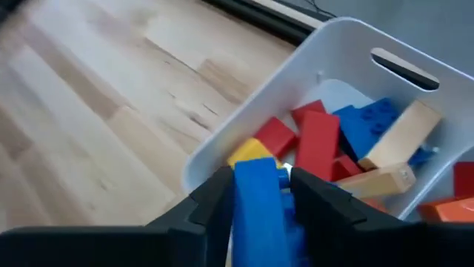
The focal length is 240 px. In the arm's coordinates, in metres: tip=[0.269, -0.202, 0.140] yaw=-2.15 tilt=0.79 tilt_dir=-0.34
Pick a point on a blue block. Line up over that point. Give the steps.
Blue block: pixel (258, 204)
Spot straight below the gripper: (262, 175)
Gap right in the image ≈ 0.001 m
Gap up in the image ≈ -0.014 m
Image right, in the arm's axes = (cos(yaw), sin(yaw)) = (cos(-2.15), sin(-2.15)) = (-0.547, -0.837)
Image up, in the arm's axes = (-sin(yaw), cos(yaw)) = (0.837, -0.547)
Move = gap right * image right + gap up * image up = 0.001 * (-0.547, -0.837) + (-0.014) * (0.837, -0.547) = (-0.012, 0.007) m
Goal = tip + move = (0.269, -0.202) + (-0.012, 0.007) = (0.257, -0.195) m
Distance to move = sqrt((-0.012)^2 + 0.007^2) = 0.014 m
Already lined up (within 0.02 m)? 0.014 < 0.02, so yes
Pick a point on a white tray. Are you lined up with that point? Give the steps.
White tray: pixel (244, 127)
Spot straight below the gripper: (262, 175)
Gap right in the image ≈ -0.026 m
Gap up in the image ≈ 0.063 m
Image right, in the arm's axes = (cos(yaw), sin(yaw)) = (cos(-2.15), sin(-2.15)) = (-0.547, -0.837)
Image up, in the arm's axes = (-sin(yaw), cos(yaw)) = (0.837, -0.547)
Move = gap right * image right + gap up * image up = -0.026 * (-0.547, -0.837) + 0.063 * (0.837, -0.547) = (0.067, -0.013) m
Goal = tip + move = (0.269, -0.202) + (0.067, -0.013) = (0.336, -0.215) m
Distance to move = sqrt(0.067^2 + (-0.013)^2) = 0.068 m
Lined up (within 0.02 m)? 0.068 >= 0.02, so no
